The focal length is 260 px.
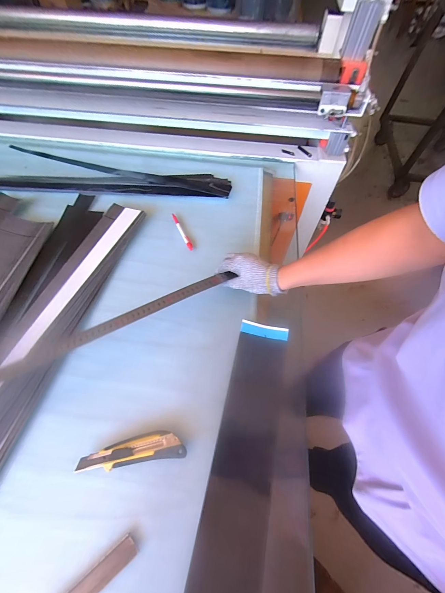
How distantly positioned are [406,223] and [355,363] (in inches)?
8.50

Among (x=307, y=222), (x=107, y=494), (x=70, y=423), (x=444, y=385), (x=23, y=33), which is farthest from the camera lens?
(x=23, y=33)

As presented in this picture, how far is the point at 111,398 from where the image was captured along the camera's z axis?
0.47 m

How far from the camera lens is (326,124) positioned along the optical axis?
0.74 meters

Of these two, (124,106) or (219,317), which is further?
(124,106)

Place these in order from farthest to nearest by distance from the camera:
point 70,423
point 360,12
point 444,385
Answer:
point 360,12 > point 70,423 > point 444,385

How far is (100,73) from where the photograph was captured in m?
0.74

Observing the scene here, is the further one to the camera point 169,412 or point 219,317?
point 219,317

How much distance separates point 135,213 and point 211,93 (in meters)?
0.40

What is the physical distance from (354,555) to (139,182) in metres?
1.65

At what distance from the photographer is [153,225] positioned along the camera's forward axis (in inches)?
26.74

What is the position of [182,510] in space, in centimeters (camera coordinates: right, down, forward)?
(-6.0, 32.6, 39.1)

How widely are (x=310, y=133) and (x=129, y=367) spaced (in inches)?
32.34

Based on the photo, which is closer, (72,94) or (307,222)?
(72,94)

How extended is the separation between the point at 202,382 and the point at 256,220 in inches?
17.61

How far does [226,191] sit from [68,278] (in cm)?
46.6

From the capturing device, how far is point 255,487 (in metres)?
0.98

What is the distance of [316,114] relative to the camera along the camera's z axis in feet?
2.35

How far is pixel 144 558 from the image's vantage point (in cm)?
35.9

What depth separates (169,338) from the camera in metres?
0.53

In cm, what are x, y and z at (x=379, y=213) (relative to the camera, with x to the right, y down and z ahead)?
(138.8, -73.5, 226.6)

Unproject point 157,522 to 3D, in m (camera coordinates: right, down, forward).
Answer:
(-0.096, 0.337, 0.383)

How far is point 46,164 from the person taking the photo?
2.718ft
